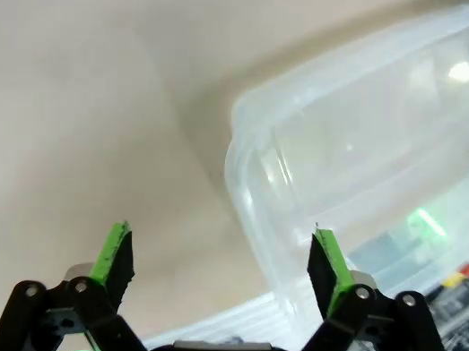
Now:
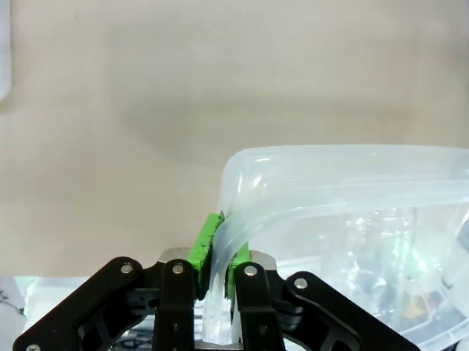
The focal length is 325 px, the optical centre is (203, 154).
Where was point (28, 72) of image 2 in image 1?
out of view
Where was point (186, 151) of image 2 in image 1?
[6, 240]
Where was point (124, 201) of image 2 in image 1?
out of view
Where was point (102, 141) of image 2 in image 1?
out of view
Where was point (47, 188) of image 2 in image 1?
out of view
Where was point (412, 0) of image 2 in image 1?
out of view
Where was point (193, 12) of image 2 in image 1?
out of view
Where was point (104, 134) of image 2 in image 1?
out of view
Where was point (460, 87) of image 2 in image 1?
out of view
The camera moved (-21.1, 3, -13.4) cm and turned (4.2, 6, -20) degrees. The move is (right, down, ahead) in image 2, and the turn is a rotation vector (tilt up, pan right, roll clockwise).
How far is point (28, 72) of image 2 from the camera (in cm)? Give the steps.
In image 1: out of view, so can't triangulate
Depth ≈ 31.9 cm
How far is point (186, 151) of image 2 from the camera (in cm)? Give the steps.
In image 1: (6, 240)
Lens distortion: too large to triangulate
Depth ≈ 36.8 cm
